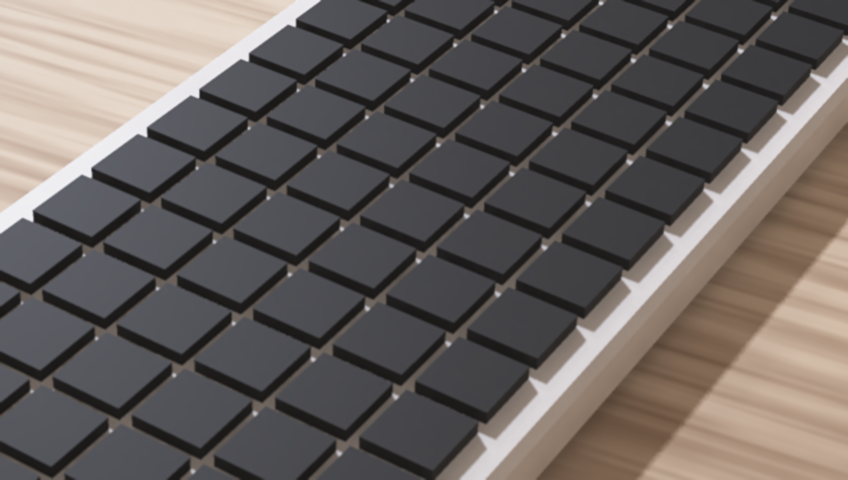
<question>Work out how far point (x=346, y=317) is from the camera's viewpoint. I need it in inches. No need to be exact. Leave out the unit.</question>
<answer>16</answer>
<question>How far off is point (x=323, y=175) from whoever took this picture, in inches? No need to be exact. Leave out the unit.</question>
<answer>18</answer>
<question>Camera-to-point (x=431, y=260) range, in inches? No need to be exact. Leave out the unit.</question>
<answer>17</answer>
